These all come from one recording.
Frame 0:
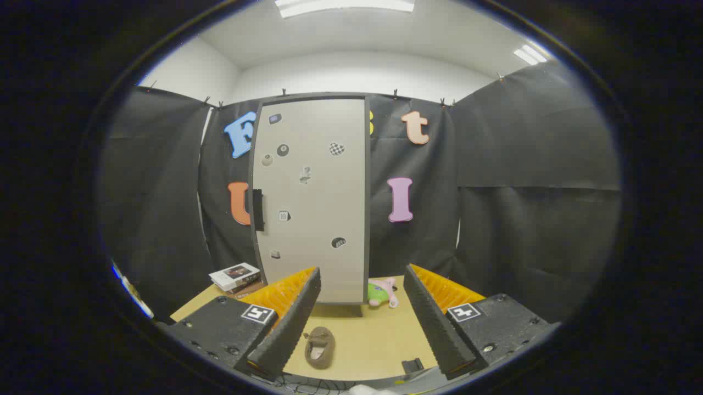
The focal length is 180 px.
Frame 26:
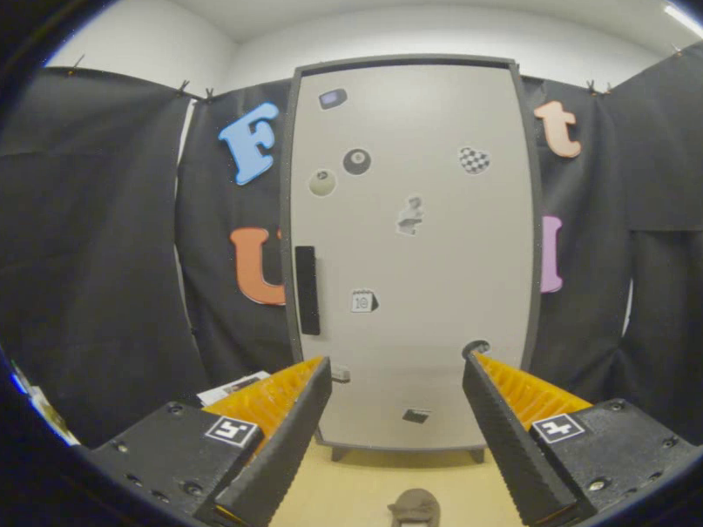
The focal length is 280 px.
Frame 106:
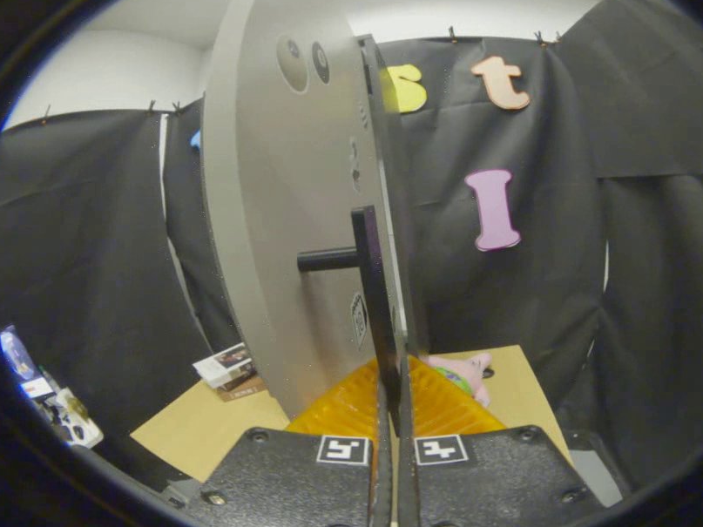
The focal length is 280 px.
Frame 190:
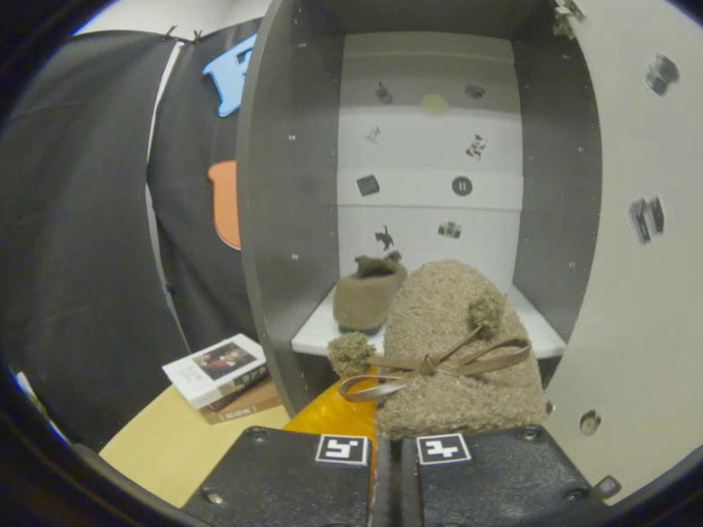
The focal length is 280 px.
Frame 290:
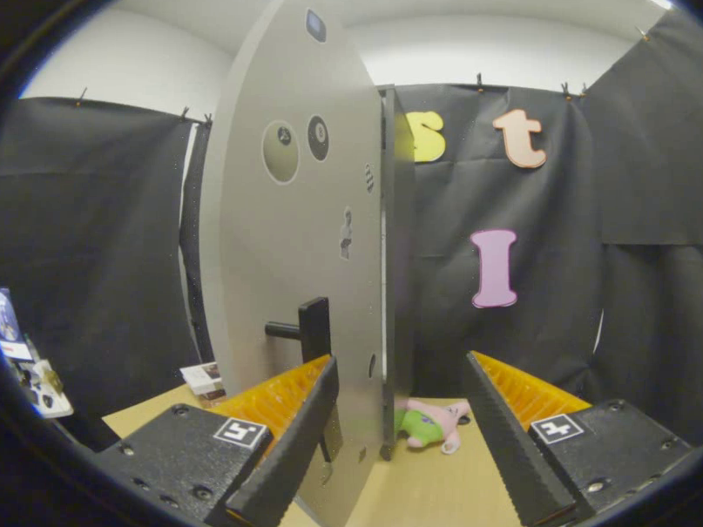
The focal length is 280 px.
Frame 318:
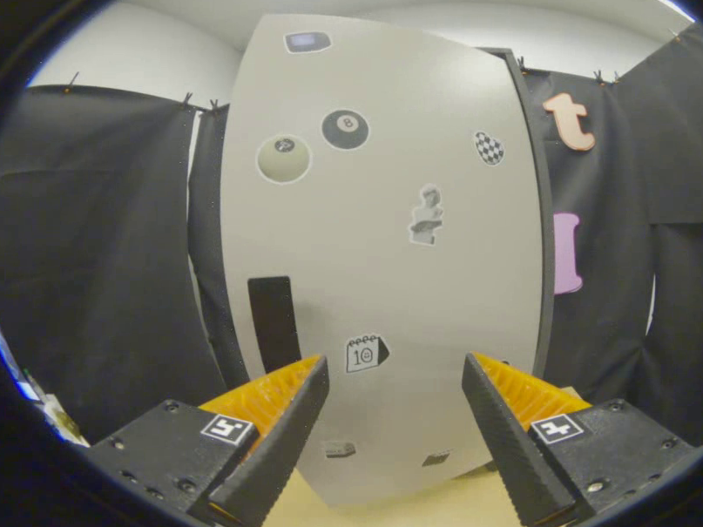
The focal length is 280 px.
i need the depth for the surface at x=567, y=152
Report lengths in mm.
678 mm.
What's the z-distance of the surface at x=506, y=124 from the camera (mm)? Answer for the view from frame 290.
Its depth is about 819 mm.
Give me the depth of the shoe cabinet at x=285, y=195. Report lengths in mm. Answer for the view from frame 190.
Maybe 317 mm.
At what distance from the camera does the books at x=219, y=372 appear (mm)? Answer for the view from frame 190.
Maybe 543 mm.
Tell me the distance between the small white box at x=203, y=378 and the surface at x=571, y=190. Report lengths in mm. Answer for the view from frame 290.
I get 1546 mm.
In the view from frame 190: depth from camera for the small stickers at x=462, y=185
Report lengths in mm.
Looks like 450 mm.
